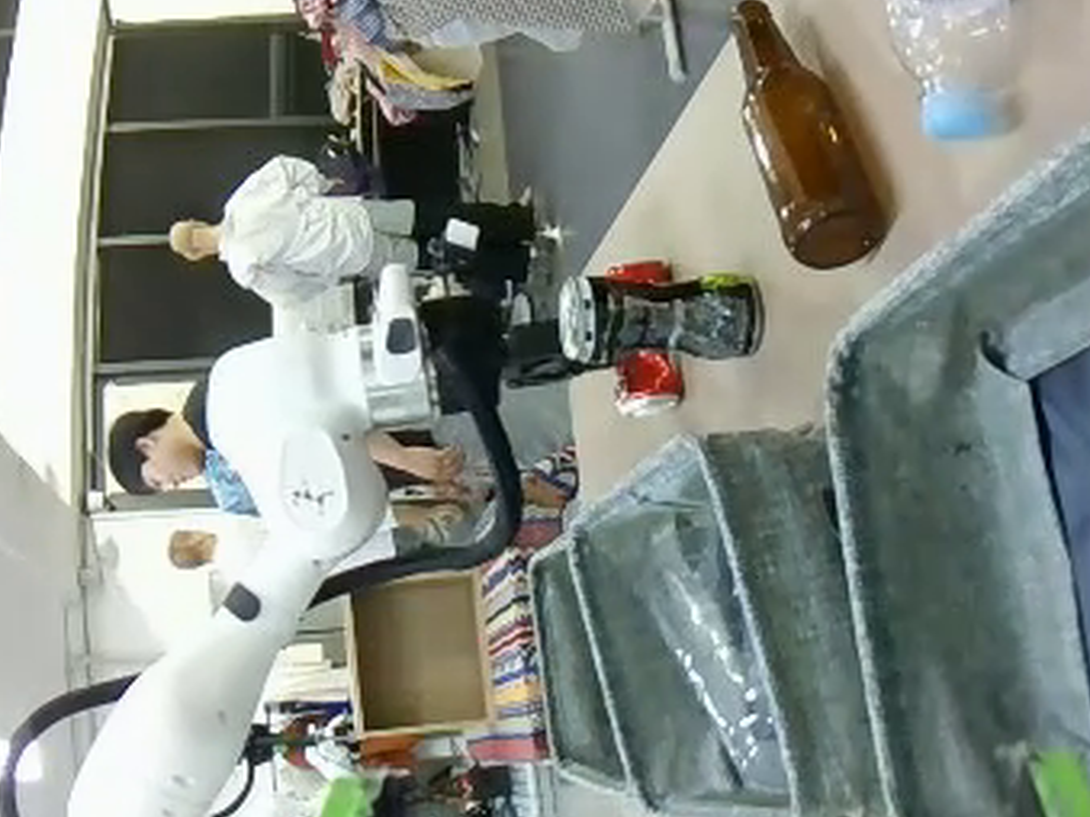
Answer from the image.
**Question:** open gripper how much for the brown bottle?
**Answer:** roughly 0.050 m

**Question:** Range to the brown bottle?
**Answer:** roughly 0.601 m

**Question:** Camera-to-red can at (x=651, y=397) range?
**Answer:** roughly 0.974 m

